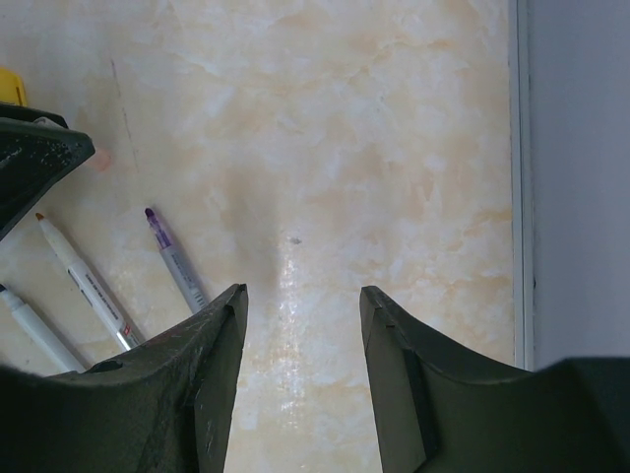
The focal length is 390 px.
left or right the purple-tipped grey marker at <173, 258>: left
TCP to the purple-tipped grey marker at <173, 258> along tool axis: 5.9 cm
